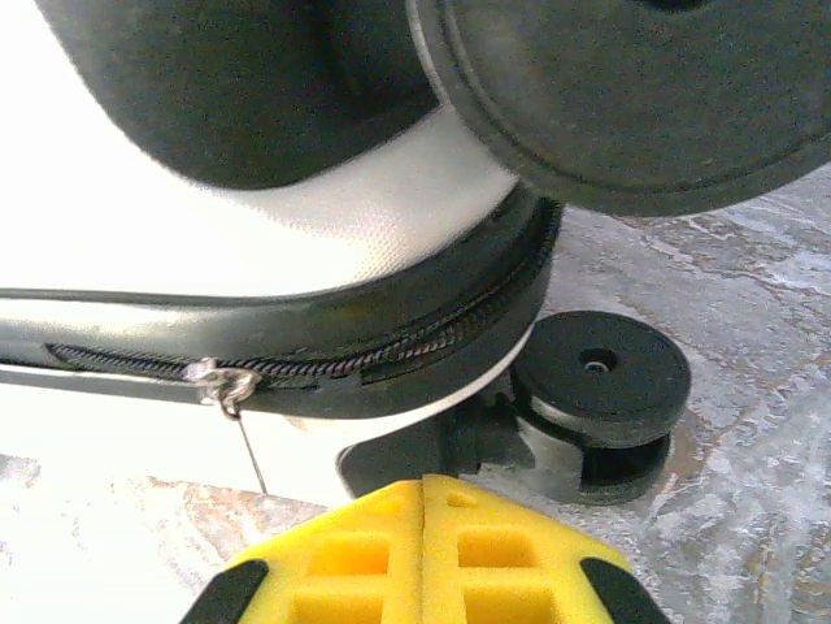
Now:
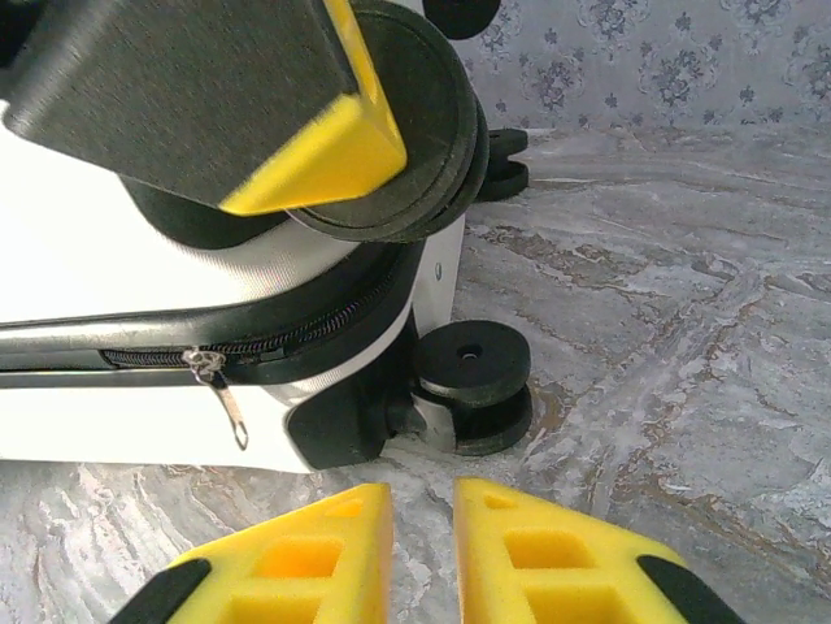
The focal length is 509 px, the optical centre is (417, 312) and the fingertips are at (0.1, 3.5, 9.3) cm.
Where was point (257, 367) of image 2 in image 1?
[310, 395]
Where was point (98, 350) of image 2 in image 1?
[43, 344]
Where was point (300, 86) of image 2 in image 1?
out of view
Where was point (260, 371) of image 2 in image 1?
[315, 401]
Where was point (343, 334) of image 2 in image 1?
[458, 353]
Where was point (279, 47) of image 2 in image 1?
out of view
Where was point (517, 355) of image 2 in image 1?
[668, 377]
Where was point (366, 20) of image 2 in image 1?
out of view
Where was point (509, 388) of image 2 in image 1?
[663, 424]
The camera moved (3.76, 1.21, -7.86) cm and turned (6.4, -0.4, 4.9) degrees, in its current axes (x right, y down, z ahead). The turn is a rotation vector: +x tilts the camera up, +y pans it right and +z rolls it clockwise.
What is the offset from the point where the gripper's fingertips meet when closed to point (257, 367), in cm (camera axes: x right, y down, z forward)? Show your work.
In image 1: (310, 395)
Lens distortion: small
With the camera's turn undone = (310, 395) rotated by (-6.4, 0.4, -4.9) degrees = (321, 463)
Parallax in y = 463 - 367 = 96 px
Pixels from centre = 463 - 312 = 151 px
Depth = (focal length * move down - pixels from centre * move ahead) / parallax = (509 * 1.21 - 151 * (-7.86)) / 96 = (615.89 - (-1186.86)) / 96 = 1802.75 / 96 = 18.8 cm
Right of the camera = (x - centre x) * depth / focal length = (257 - 417) * 18.8 / 509 = -5.9 cm
Down from the camera = (y - centre y) * depth / focal length = (367 - 312) * 18.8 / 509 = 2.0 cm
From the fingertips = (right, down, depth) - fingertips = (-5.9, 2.0, 18.8) - (0.1, 3.5, 9.3) = (-6.0, -1.5, 9.5) cm
Would closing now pinch that exact spot? no
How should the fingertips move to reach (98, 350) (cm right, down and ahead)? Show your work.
In image 1: (43, 344)
Lens distortion: small
With the camera's turn undone = (43, 344) rotated by (-6.4, 0.4, -4.9) degrees = (49, 434)
Parallax in y = 434 - 350 = 84 px
Pixels from centre = 434 - 312 = 122 px
Depth = (focal length * move down - pixels from centre * move ahead) / parallax = (509 * 1.21 - 122 * (-7.86)) / 84 = (615.89 - (-958.92)) / 84 = 1574.81 / 84 = 18.7 cm
Right of the camera = (x - centre x) * depth / focal length = (98 - 417) * 18.7 / 509 = -11.7 cm
Down from the camera = (y - centre y) * depth / focal length = (350 - 312) * 18.7 / 509 = 1.4 cm
From the fingertips = (right, down, depth) - fingertips = (-11.7, 1.4, 18.7) - (0.1, 3.5, 9.3) = (-11.8, -2.1, 9.4) cm
Would closing now pinch that exact spot? no
